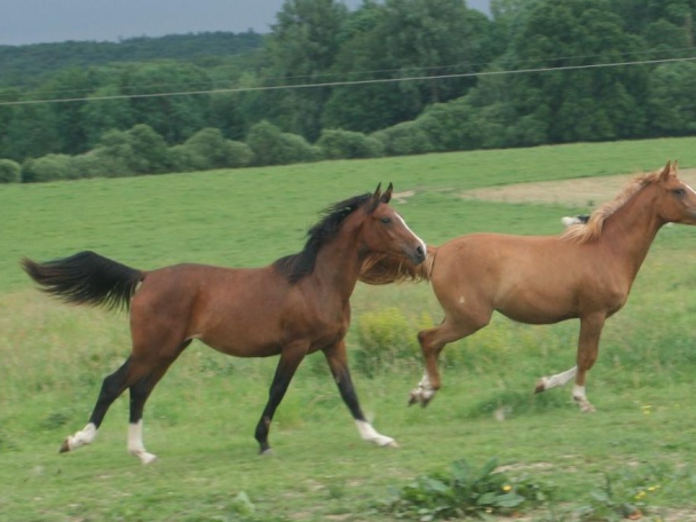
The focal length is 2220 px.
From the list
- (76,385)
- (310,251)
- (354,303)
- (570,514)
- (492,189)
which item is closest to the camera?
(570,514)

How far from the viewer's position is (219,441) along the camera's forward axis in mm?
19453

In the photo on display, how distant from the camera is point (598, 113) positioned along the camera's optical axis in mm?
77300

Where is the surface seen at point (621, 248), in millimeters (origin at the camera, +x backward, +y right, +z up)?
(-20712, 2553, 112)

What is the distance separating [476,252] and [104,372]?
6700mm

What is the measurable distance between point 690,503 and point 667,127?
63.0 metres

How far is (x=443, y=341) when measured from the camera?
20387 millimetres

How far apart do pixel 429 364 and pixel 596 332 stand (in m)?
1.57

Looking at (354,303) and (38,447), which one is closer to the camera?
(38,447)

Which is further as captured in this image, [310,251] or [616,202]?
[616,202]

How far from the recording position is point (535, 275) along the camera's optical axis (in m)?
20.4

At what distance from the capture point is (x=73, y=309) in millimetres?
34103

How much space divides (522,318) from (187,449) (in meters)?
3.85

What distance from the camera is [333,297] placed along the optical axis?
17562mm

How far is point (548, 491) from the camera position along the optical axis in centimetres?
1456

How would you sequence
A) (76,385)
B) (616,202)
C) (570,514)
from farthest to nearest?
(76,385) > (616,202) > (570,514)

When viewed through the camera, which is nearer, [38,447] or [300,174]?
[38,447]

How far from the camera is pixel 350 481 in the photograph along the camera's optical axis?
1559 cm

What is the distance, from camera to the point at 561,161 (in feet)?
226

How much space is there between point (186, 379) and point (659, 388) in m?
5.63

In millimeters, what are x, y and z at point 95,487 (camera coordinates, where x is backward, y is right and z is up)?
(-15916, -1813, -1624)

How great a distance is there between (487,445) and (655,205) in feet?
15.5

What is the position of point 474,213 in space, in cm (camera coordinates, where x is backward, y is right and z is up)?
(-5421, 310, 116)
